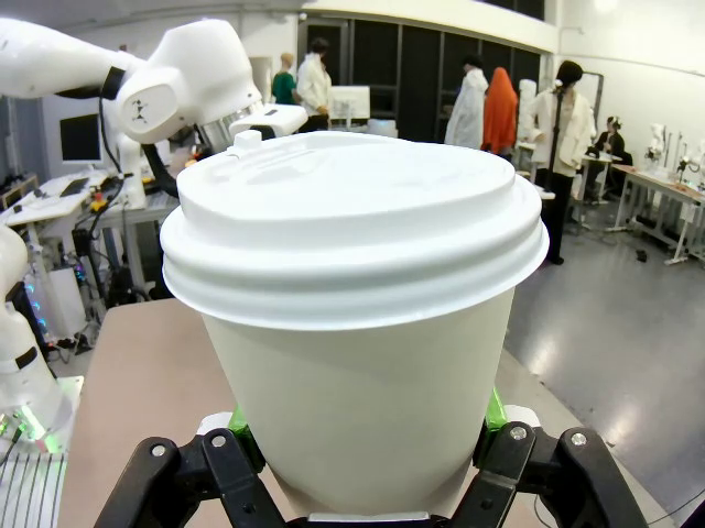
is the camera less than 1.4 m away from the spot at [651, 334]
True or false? False
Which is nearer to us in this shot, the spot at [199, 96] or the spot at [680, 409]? Should be the spot at [199, 96].
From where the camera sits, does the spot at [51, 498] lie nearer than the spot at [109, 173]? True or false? True
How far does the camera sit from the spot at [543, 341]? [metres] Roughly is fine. About 2.2 m from the camera.
